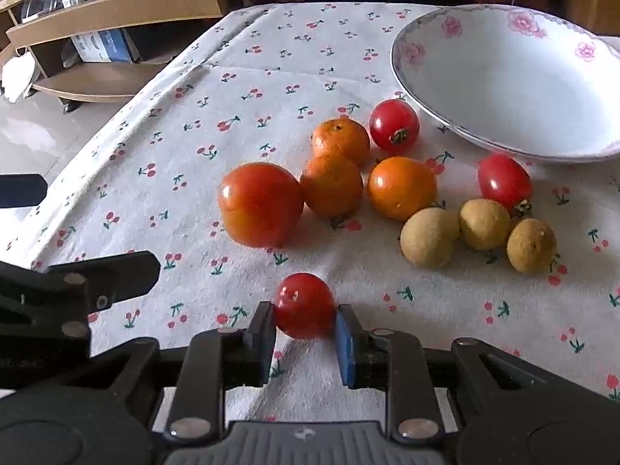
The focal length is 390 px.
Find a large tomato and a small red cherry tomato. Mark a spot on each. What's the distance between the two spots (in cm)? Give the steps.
Large tomato: pixel (260, 204), depth: about 18.0 cm
Small red cherry tomato: pixel (304, 306), depth: about 13.9 cm
Offset across the image: about 4.4 cm
Depth offset = 18.0 - 13.9 = 4.1 cm
Distance = sqrt(offset across the image^2 + depth offset^2) = sqrt(4.4^2 + 4.1^2) = 6.0 cm
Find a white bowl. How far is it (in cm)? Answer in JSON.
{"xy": [521, 86], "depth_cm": 23.2}
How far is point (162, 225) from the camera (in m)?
0.233
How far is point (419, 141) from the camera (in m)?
0.227
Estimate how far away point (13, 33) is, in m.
0.644
